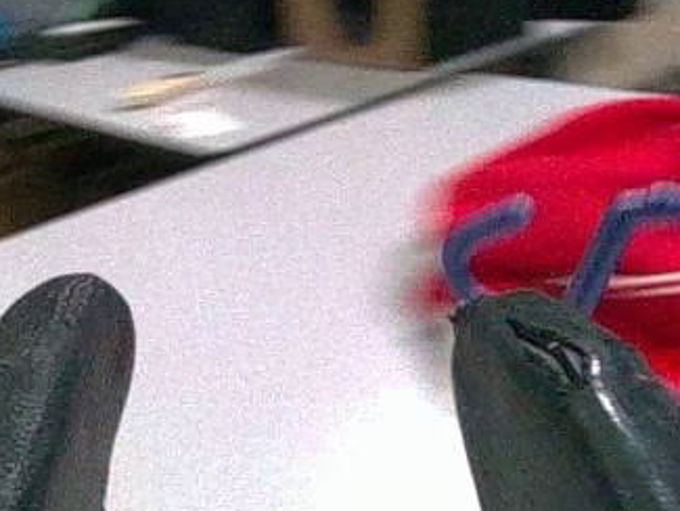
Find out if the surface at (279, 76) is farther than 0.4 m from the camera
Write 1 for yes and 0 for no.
1
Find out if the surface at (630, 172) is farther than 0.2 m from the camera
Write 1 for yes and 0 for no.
1
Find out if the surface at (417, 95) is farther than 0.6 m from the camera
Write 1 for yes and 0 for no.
1
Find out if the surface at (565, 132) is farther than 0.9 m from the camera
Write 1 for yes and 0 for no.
0
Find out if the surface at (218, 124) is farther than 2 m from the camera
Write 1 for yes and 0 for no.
0
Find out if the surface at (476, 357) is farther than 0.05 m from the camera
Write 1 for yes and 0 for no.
1
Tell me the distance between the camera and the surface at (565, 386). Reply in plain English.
It's about 0.078 m away.
